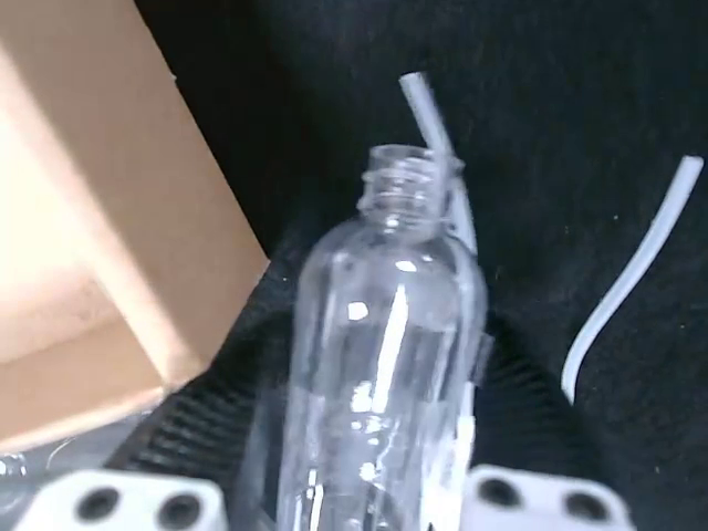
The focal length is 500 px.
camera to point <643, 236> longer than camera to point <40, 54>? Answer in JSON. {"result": true}
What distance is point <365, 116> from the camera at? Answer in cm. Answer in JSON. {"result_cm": 12.0}
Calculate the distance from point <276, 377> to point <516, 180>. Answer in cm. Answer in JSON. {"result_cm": 7.3}
